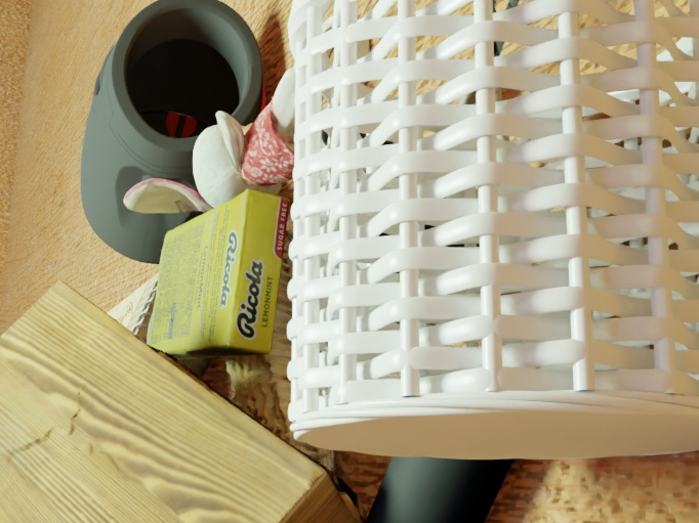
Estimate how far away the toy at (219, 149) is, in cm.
77.4
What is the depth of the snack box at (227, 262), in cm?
76.9
